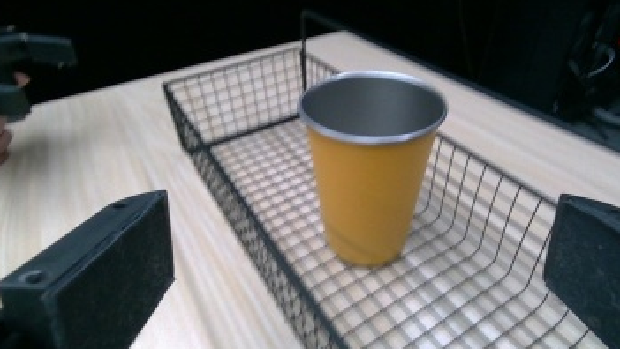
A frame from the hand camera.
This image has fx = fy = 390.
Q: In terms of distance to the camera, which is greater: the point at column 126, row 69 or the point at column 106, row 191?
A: The point at column 126, row 69 is more distant.
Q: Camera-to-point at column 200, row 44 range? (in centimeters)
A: Looks like 109.9 cm.
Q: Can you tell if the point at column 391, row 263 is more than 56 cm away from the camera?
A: nope
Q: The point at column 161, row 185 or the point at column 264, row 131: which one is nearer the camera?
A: The closer one is the point at column 161, row 185.
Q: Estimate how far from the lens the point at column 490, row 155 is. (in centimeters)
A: Somewhere near 37.0 cm.
